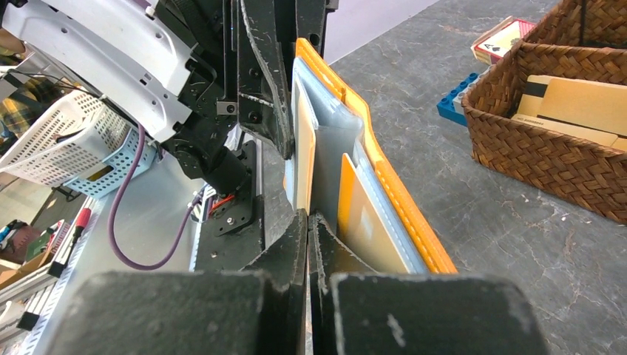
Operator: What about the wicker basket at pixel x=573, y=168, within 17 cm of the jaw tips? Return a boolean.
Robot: false
